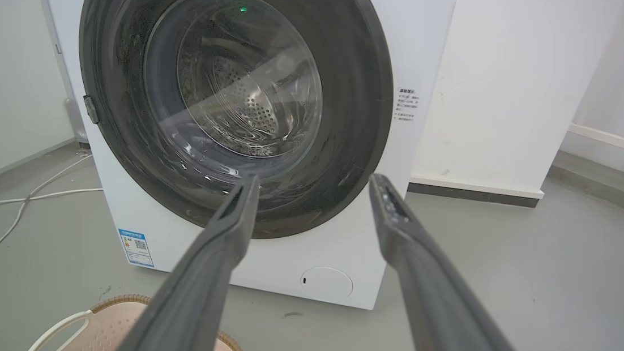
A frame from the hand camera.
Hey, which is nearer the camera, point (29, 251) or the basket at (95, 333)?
The basket at (95, 333).
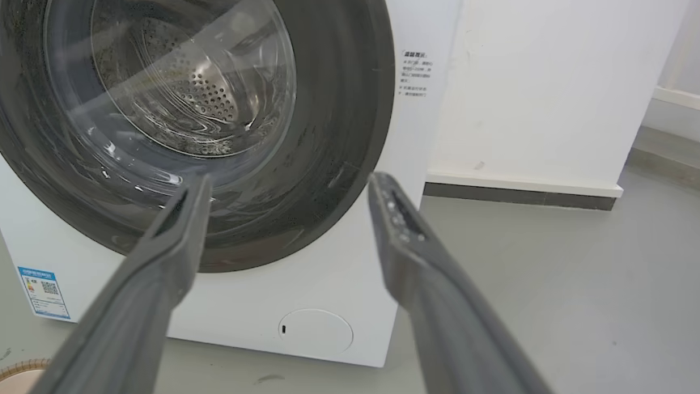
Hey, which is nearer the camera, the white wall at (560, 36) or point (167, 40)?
Point (167, 40).
